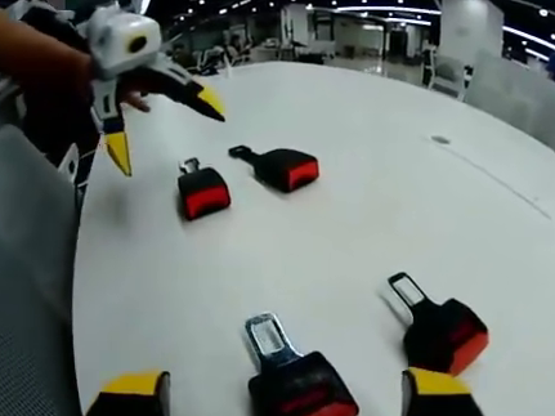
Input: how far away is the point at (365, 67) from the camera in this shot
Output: 499.6 centimetres
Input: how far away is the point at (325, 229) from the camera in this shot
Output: 24.7 centimetres
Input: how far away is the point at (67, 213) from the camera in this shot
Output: 30.3 centimetres
